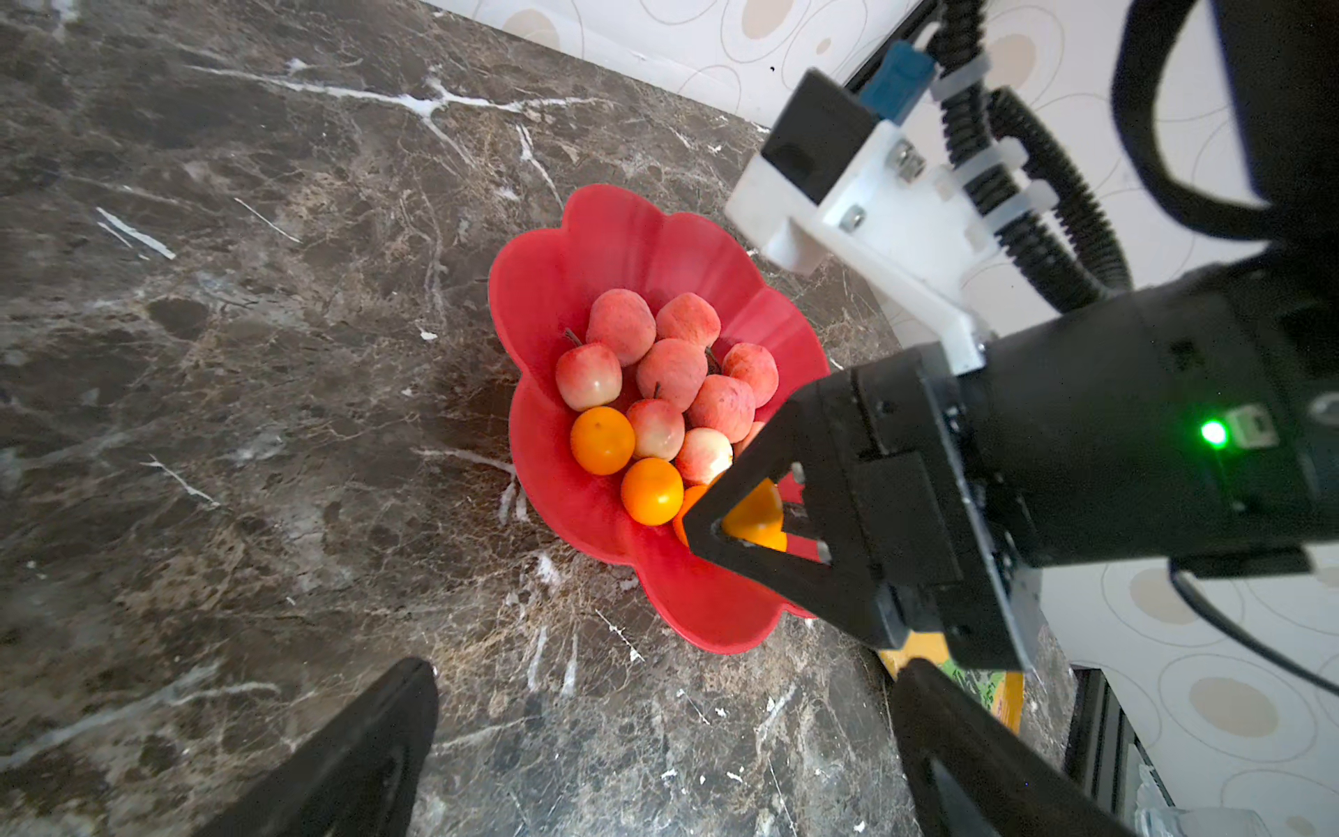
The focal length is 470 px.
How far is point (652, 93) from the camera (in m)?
0.46
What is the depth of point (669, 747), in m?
0.22
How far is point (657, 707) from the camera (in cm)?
22.8
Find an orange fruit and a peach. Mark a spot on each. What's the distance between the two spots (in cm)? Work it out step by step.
Orange fruit: pixel (602, 431), depth ≈ 23.4 cm
Peach: pixel (621, 326), depth ≈ 25.8 cm
Offset across the image ≈ 5.4 cm
Depth offset = 25.8 - 23.4 = 2.4 cm
Distance = √(offset across the image² + depth offset²) = √(5.4² + 2.4²) = 5.9 cm
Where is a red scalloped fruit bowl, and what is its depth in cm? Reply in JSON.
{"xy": [616, 245], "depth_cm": 28.7}
